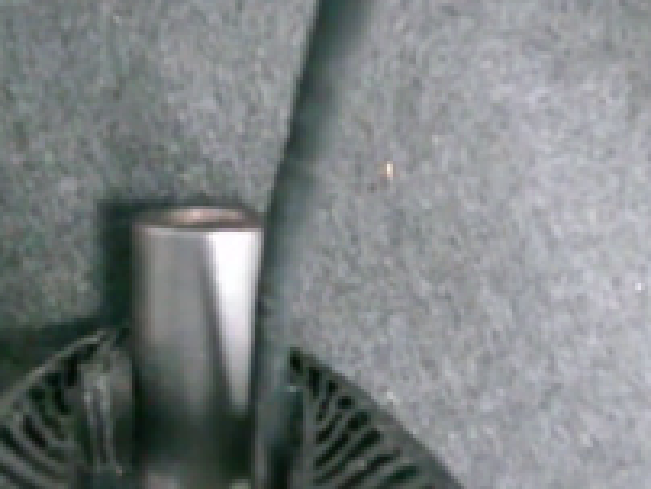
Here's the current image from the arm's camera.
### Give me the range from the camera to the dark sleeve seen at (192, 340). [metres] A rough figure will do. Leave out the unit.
0.12

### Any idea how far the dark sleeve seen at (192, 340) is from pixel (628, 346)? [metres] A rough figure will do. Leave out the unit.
0.08

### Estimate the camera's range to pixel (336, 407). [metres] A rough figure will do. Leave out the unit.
0.11

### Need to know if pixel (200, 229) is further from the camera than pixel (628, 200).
no

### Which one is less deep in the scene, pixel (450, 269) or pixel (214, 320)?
pixel (214, 320)

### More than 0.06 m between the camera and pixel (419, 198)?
yes

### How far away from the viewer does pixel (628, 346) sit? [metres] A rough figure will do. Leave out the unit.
0.15

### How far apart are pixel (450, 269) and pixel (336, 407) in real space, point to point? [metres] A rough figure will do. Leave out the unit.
0.05

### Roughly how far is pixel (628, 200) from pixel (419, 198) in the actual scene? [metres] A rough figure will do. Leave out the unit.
0.03

